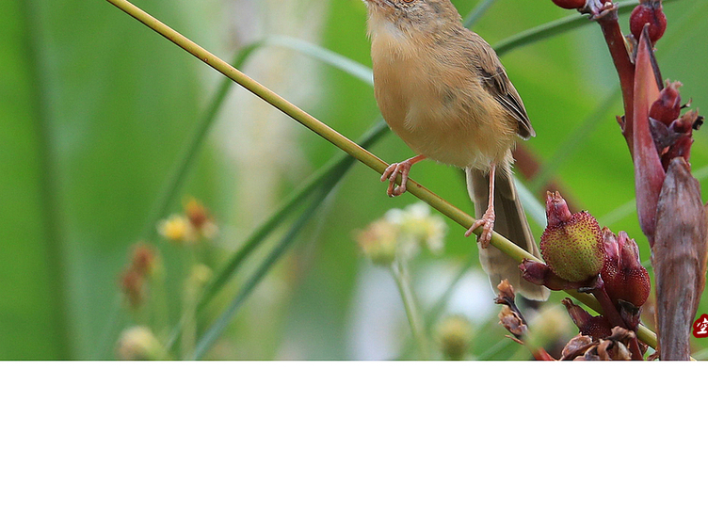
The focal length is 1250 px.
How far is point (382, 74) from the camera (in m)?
0.439
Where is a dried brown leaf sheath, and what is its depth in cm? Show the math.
Pixel: (679, 258)
Edge pixels: (675, 358), (683, 158)
Size in the image = √((683 - 675)² + (358 - 158)²) = 200 px
Actual size ≈ 4.9 cm
Depth = focal length · actual size / size in the image = 1250 · 4.9 / 200 = 30.6 cm
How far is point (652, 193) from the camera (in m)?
0.310
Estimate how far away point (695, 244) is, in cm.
30.6
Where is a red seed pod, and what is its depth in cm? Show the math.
Pixel: (571, 242)
Edge pixels: (552, 193), (587, 281)
Size in the image = √((587 - 552)² + (281 - 193)²) = 95 px
Actual size ≈ 2.4 cm
Depth = focal length · actual size / size in the image = 1250 · 2.4 / 95 = 31.6 cm
